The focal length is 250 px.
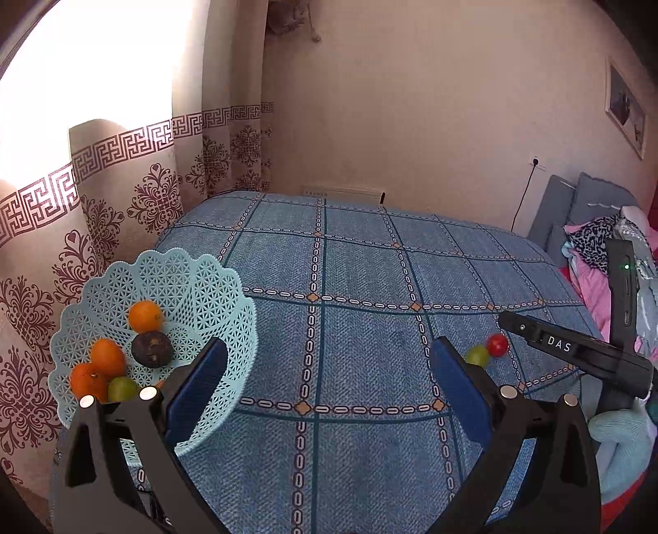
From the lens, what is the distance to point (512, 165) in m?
1.086

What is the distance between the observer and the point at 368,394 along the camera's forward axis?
0.205 m

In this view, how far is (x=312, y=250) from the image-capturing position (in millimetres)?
353

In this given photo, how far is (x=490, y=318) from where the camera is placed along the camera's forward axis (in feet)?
0.965

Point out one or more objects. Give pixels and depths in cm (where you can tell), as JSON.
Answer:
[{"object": "pale teal lattice basket", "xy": [193, 279], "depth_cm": 24.2}, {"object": "patterned curtain", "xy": [123, 197], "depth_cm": 32.0}, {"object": "dark round fruit", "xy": [151, 348], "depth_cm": 17.6}, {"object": "blue checked cloth", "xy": [362, 271], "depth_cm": 33.7}, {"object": "green fruit", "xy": [121, 388]}]

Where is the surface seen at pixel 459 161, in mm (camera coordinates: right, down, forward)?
(704, -572, 1117)

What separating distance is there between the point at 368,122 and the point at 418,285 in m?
1.010

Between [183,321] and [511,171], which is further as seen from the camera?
[511,171]

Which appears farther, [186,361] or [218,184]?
[218,184]

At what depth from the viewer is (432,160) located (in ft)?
3.720

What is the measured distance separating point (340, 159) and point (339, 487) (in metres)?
1.244

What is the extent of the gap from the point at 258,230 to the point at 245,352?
0.242 metres

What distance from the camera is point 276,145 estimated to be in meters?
1.109

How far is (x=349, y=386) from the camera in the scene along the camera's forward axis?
0.210 metres

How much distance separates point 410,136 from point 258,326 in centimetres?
118.5

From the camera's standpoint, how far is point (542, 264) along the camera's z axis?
0.407m

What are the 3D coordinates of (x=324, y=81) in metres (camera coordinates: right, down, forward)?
(-0.006, -0.849, 0.918)

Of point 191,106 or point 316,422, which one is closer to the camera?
point 316,422
